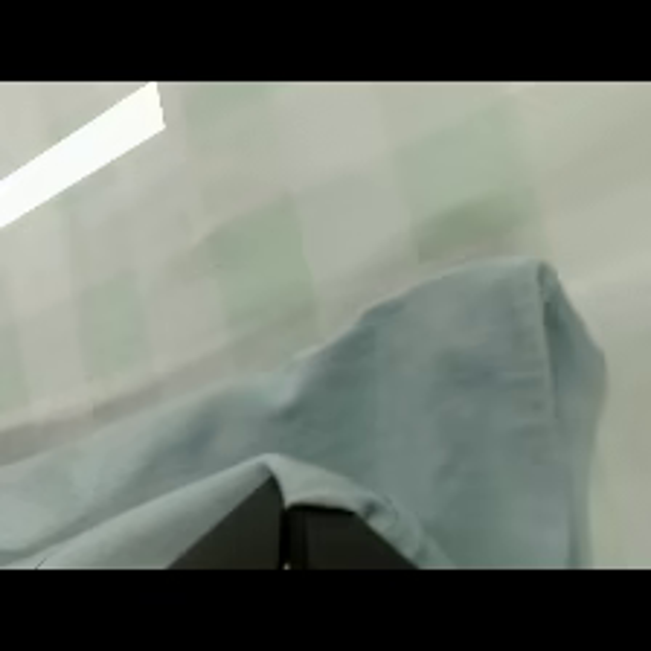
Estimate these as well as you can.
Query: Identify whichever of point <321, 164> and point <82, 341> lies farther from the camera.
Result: point <82, 341>
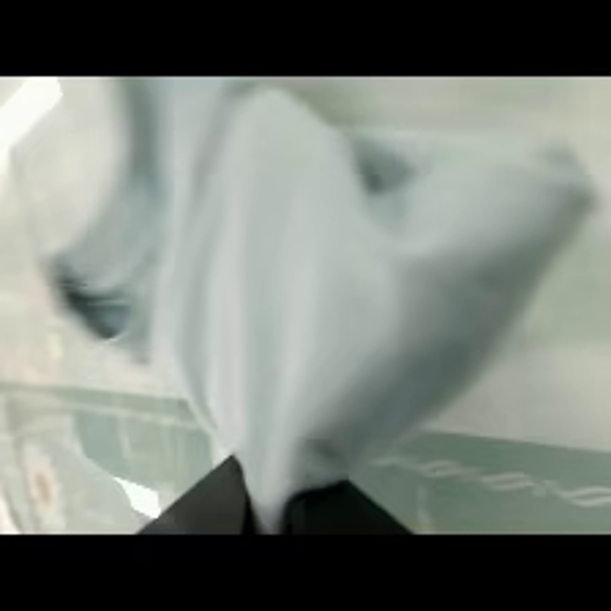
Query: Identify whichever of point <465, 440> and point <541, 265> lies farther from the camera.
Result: point <465, 440>
